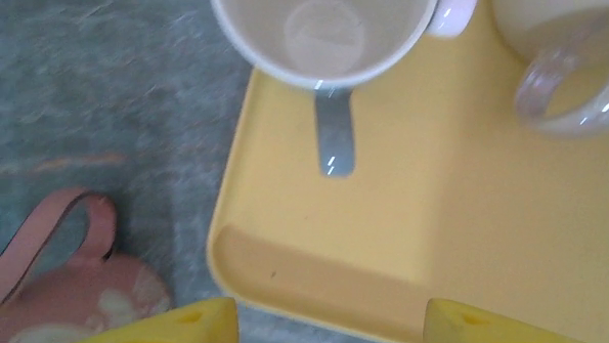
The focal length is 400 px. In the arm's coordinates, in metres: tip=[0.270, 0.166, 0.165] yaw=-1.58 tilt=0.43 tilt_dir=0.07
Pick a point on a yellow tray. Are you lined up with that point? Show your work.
Yellow tray: pixel (409, 232)
Where the gripper would land: (341, 220)
Gap right in the image ≈ 0.041 m
Gap up in the image ≈ -0.009 m
Image right, in the arm's axes = (cos(yaw), sin(yaw)) = (cos(-1.58), sin(-1.58)) = (-0.009, -1.000)
Image up, in the arm's axes = (-sin(yaw), cos(yaw)) = (1.000, -0.009)
Move = gap right × image right + gap up × image up = 0.041 × (-0.009, -1.000) + (-0.009) × (1.000, -0.009) = (-0.009, -0.041) m
Target = tip + move = (0.270, 0.166) + (-0.009, -0.041) = (0.261, 0.125) m
Distance to move = √((-0.009)² + (-0.041)²) = 0.042 m
Lined up (within 0.02 m)? 0.042 ≥ 0.02, so no
